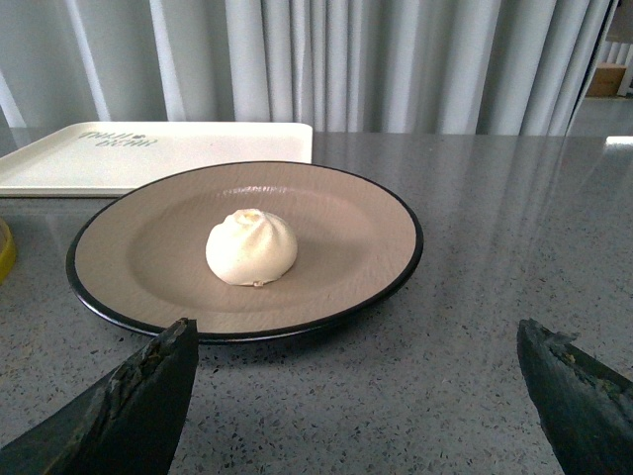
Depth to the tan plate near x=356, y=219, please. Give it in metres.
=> Roughly 0.301 metres from the viewpoint.
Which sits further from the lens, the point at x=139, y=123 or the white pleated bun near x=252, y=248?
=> The point at x=139, y=123 sits farther back.
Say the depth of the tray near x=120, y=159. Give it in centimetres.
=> Depth: 52.4 centimetres.
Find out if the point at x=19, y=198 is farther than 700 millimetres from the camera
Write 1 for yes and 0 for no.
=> 0
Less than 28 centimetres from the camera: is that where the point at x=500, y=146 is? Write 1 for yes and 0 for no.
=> 0
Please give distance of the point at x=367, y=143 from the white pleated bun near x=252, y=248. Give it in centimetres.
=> My estimate is 41.6 centimetres.
